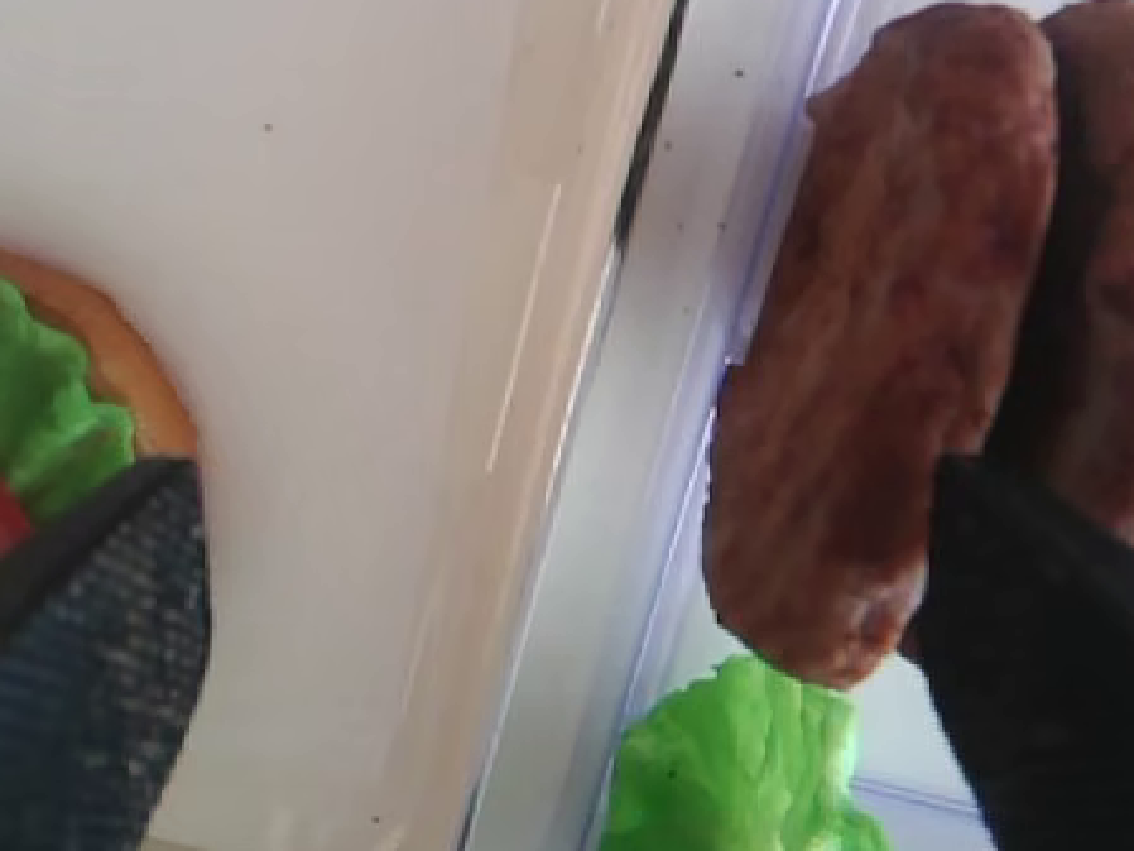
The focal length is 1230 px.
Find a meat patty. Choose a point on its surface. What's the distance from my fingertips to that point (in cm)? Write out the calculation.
Where the fingertips would meet: at (563, 537), depth ≈ 12.2 cm
Meat patty: at (872, 374), depth ≈ 13.1 cm
Forward = object depth − fingertip depth = 13.1 − 12.2 = 0.9 cm
Right of the fingertips ≈ 3.3 cm
Down from the fingertips ≈ -1.6 cm
Straight-line distance = √(forward² + right² + down²) = √(0.9² + 3.3² + (-1.6)²) = 3.8 cm
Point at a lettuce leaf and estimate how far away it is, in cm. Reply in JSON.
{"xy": [738, 832], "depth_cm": 22.6}
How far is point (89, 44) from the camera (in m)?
0.210
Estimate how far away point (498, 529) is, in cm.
23.4
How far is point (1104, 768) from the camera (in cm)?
8.7
